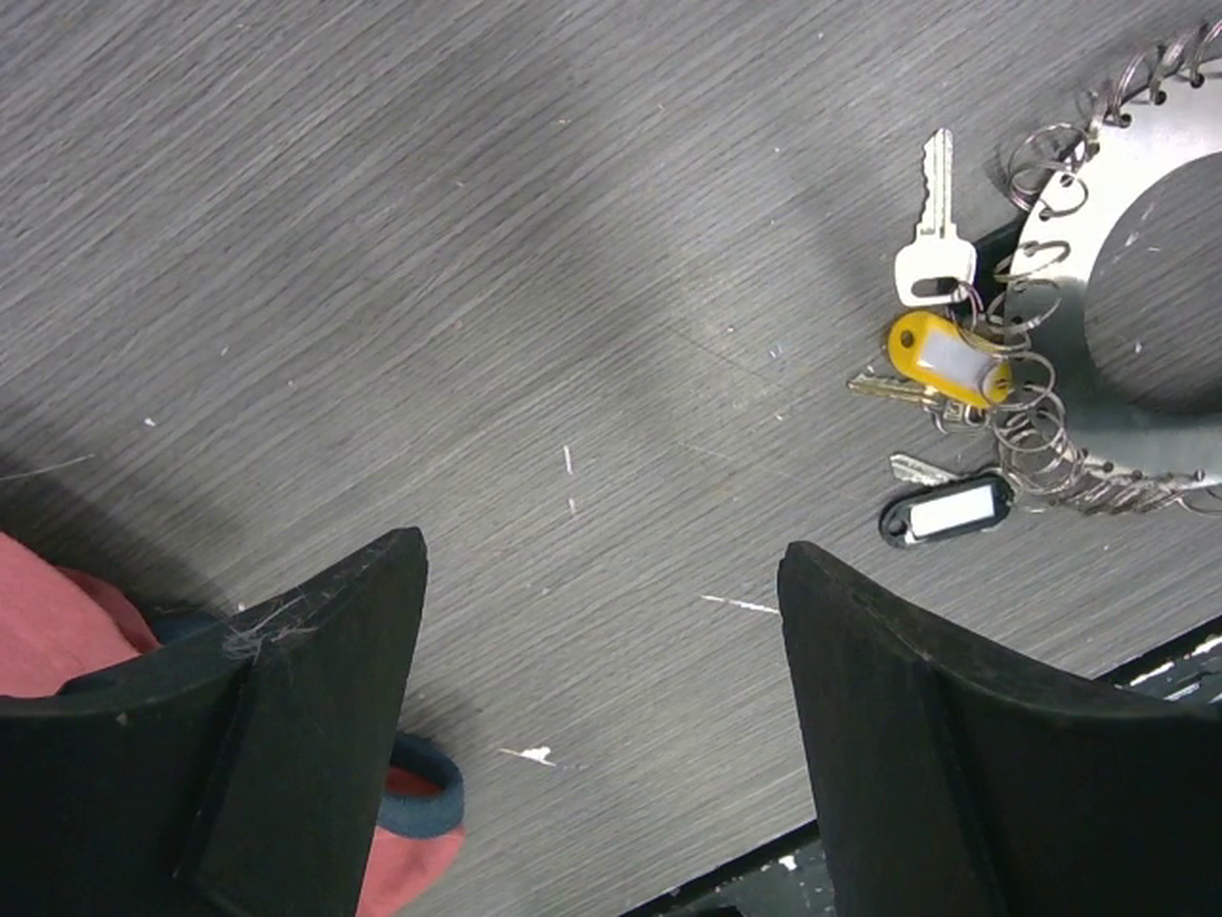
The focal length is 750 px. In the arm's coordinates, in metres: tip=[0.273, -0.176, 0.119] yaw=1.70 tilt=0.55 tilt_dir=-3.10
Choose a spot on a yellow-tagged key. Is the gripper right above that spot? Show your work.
Yellow-tagged key: pixel (927, 348)
Going straight down, the gripper lands at: (585, 407)
Gap right in the image ≈ 0.113 m
Gap up in the image ≈ 0.022 m
Image right, in the arm's axes = (cos(yaw), sin(yaw)) = (cos(1.70), sin(1.70)) = (-0.129, 0.992)
Image up, in the arm's axes = (-sin(yaw), cos(yaw)) = (-0.992, -0.129)
Move = gap right * image right + gap up * image up = 0.113 * (-0.129, 0.992) + 0.022 * (-0.992, -0.129) = (-0.036, 0.109) m
New position = tip + move = (0.273, -0.176) + (-0.036, 0.109) = (0.237, -0.067) m
Length of the move = sqrt((-0.036)^2 + 0.109^2) = 0.115 m
Lined up (within 0.02 m)? 0.115 >= 0.02, so no
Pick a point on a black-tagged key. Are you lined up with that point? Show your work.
Black-tagged key: pixel (974, 505)
Going straight down, the gripper lands at: (585, 407)
Gap right in the image ≈ 0.141 m
Gap up in the image ≈ -0.037 m
Image right, in the arm's axes = (cos(yaw), sin(yaw)) = (cos(1.70), sin(1.70)) = (-0.129, 0.992)
Image up, in the arm's axes = (-sin(yaw), cos(yaw)) = (-0.992, -0.129)
Move = gap right * image right + gap up * image up = 0.141 * (-0.129, 0.992) + (-0.037) * (-0.992, -0.129) = (0.019, 0.145) m
New position = tip + move = (0.273, -0.176) + (0.019, 0.145) = (0.292, -0.031) m
Length of the move = sqrt(0.019^2 + 0.145^2) = 0.146 m
Lined up (within 0.02 m)? 0.146 >= 0.02, so no
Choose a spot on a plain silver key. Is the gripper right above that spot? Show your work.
Plain silver key: pixel (940, 258)
Going straight down, the gripper lands at: (585, 407)
Gap right in the image ≈ 0.113 m
Gap up in the image ≈ 0.050 m
Image right, in the arm's axes = (cos(yaw), sin(yaw)) = (cos(1.70), sin(1.70)) = (-0.129, 0.992)
Image up, in the arm's axes = (-sin(yaw), cos(yaw)) = (-0.992, -0.129)
Move = gap right * image right + gap up * image up = 0.113 * (-0.129, 0.992) + 0.050 * (-0.992, -0.129) = (-0.064, 0.106) m
New position = tip + move = (0.273, -0.176) + (-0.064, 0.106) = (0.209, -0.070) m
Length of the move = sqrt((-0.064)^2 + 0.106^2) = 0.124 m
Lined up (within 0.02 m)? 0.124 >= 0.02, so no
